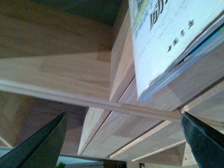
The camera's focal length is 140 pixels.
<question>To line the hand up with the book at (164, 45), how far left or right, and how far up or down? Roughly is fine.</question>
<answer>Right: 3 cm / up: 4 cm</answer>
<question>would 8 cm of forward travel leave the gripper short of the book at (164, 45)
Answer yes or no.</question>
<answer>No</answer>
